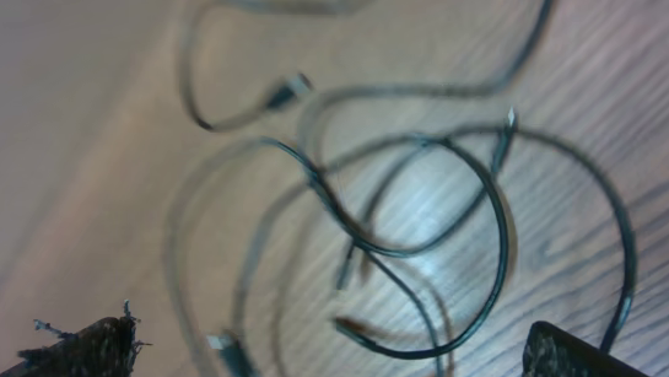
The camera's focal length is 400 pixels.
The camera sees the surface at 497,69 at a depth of 25 cm.
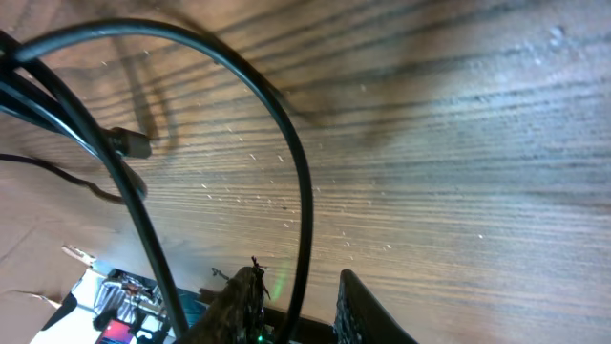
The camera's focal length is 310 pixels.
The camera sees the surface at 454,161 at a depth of 9 cm.
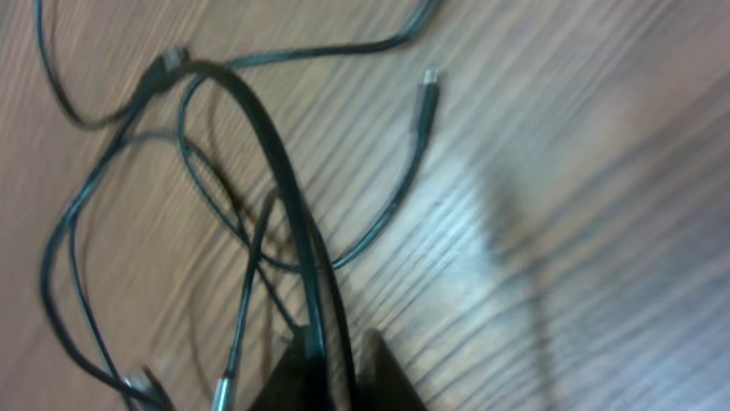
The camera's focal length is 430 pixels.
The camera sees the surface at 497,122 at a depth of 19 cm.
